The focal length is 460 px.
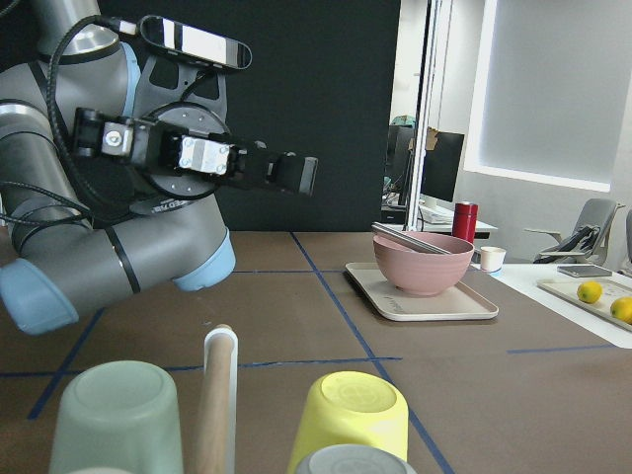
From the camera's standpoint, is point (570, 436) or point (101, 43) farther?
point (101, 43)

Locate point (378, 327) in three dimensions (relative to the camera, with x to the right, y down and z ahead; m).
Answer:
(0.099, 0.148, 0.737)

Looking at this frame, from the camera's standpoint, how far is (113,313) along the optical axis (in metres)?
0.729

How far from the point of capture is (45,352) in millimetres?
597

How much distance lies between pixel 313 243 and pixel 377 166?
0.350 meters

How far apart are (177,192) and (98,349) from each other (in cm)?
35.7

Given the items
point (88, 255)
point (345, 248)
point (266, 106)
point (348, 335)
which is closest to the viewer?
point (88, 255)

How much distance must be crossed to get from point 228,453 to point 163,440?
30mm

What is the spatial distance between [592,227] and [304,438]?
2647mm

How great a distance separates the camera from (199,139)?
1.131ft

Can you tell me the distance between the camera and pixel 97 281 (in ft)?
1.313

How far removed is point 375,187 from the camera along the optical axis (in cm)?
144.1

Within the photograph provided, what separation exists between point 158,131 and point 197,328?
0.423 metres

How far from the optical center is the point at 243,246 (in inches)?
46.71

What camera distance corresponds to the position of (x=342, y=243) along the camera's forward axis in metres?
1.284

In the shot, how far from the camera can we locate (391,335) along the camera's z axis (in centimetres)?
71.0

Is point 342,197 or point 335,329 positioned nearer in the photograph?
point 335,329

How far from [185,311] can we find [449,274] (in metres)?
0.472

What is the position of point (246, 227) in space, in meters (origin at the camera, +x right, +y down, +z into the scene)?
(-0.212, -0.024, 1.366)

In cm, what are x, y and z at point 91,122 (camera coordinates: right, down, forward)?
(-15.7, -7.8, 31.7)

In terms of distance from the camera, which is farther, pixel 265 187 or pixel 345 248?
pixel 345 248

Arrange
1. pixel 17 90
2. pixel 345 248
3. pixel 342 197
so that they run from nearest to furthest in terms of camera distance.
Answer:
pixel 17 90, pixel 345 248, pixel 342 197

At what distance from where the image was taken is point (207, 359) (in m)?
0.259
